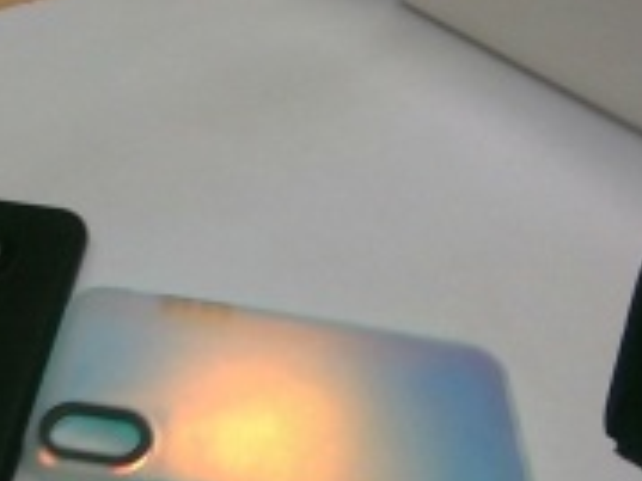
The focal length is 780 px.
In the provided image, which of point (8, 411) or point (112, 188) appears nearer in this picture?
point (8, 411)

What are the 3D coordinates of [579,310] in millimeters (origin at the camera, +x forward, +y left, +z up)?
(315, -93, -26)

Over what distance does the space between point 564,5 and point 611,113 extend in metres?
0.058

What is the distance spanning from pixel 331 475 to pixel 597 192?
203 millimetres

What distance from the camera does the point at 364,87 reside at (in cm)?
40.9

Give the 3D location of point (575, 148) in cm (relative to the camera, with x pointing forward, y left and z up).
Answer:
(39.9, -11.6, 4.3)

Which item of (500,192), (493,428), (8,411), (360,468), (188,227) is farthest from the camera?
(500,192)

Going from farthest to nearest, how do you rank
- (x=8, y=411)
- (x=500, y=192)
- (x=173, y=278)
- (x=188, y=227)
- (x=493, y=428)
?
(x=500, y=192) → (x=188, y=227) → (x=173, y=278) → (x=493, y=428) → (x=8, y=411)

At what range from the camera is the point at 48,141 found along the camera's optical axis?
1.079 feet

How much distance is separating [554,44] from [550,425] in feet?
0.749

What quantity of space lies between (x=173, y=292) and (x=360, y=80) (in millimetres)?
184

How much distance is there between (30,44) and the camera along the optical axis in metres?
0.387

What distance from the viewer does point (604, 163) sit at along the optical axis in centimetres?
39.5

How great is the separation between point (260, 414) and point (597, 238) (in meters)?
0.175

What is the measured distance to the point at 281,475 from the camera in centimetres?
23.1

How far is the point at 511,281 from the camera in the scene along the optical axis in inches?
12.56

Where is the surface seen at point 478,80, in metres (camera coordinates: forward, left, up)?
(0.434, -0.079, 0.083)

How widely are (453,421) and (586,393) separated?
5.2 cm

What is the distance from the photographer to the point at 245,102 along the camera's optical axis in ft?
1.250

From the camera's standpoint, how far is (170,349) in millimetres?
256

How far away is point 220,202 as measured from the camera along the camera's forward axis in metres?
0.321

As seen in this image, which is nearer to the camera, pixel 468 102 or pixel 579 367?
pixel 579 367

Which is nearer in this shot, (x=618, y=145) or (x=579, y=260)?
(x=579, y=260)
